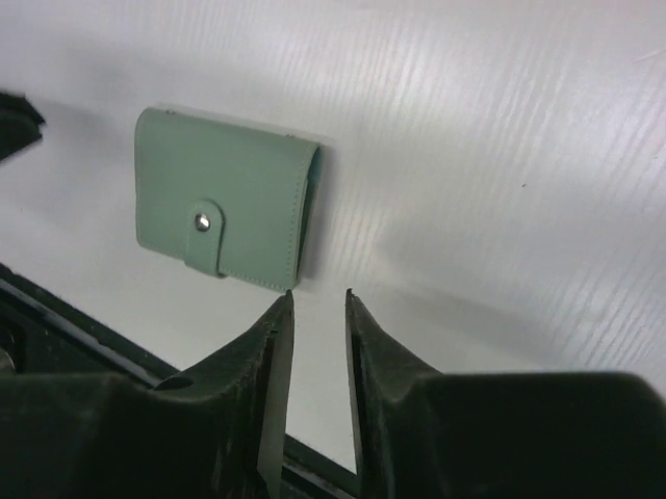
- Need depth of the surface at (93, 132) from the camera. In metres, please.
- Approx. 0.254 metres.
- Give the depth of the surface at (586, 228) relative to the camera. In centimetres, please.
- Approx. 16.2 centimetres.
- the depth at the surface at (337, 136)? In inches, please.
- Approx. 7.6 inches.
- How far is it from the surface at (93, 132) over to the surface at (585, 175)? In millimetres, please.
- Approx. 271 millimetres.
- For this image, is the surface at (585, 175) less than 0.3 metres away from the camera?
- Yes.
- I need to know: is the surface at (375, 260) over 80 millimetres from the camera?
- Yes.
